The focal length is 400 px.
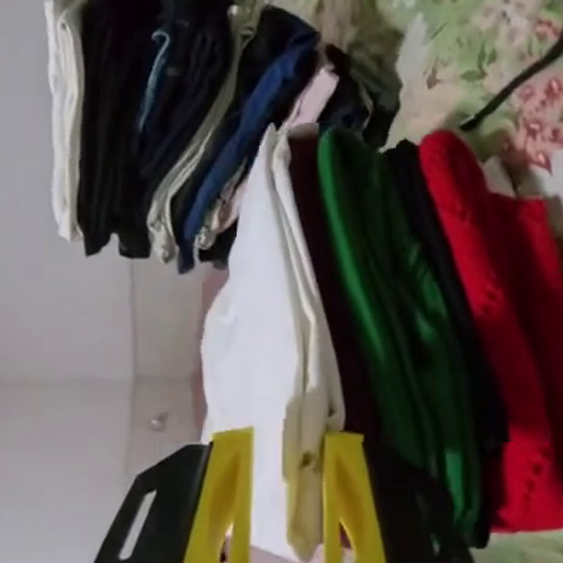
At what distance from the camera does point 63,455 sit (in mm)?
2015

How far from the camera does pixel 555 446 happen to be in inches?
5.32

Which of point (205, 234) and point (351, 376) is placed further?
point (205, 234)

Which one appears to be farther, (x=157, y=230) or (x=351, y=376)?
(x=157, y=230)

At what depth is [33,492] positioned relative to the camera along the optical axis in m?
1.793

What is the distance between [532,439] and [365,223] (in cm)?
12.7

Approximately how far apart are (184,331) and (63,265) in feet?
2.522

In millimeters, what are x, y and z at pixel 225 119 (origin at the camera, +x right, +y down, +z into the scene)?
(-62, -190, 466)

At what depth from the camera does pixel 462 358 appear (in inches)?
6.47

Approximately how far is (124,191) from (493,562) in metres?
0.549

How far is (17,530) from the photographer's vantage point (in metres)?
1.595

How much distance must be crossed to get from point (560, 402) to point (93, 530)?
2.268 m

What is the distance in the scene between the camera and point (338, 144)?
0.225 m

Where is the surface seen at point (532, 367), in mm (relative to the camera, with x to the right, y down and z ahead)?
(107, 29, 151)

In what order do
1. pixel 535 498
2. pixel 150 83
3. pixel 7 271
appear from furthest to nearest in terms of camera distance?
pixel 7 271
pixel 150 83
pixel 535 498

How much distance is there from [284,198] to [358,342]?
0.073m

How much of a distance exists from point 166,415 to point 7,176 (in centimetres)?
159.8

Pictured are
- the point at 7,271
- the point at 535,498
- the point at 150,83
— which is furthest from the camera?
the point at 7,271

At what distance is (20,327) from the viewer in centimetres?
208.5

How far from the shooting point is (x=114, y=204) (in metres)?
0.504

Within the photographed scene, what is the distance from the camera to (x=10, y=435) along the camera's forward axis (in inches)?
80.76

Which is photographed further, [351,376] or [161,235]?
[161,235]

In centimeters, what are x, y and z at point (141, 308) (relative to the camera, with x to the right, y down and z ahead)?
(-75.4, 11.6, 214.6)
